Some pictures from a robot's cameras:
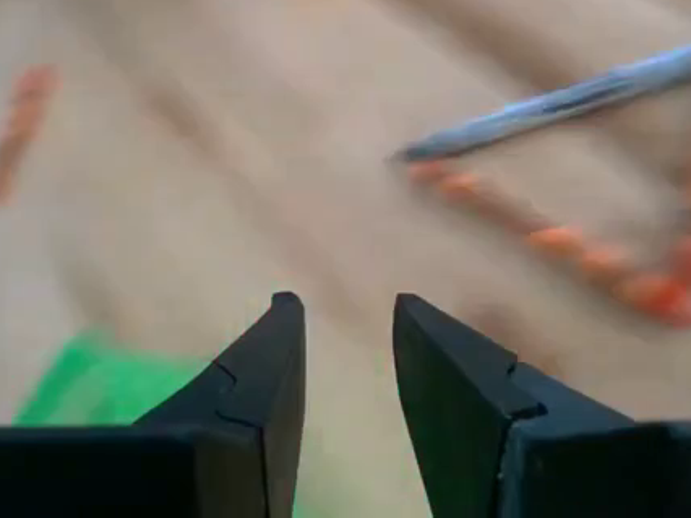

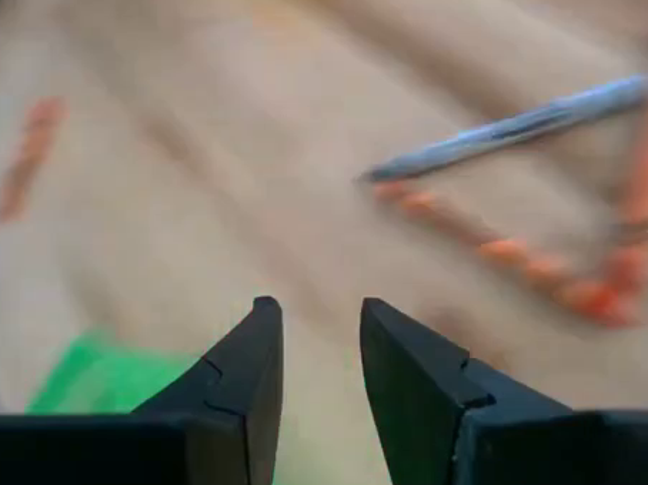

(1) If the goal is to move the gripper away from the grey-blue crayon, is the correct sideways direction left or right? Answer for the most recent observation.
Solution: left
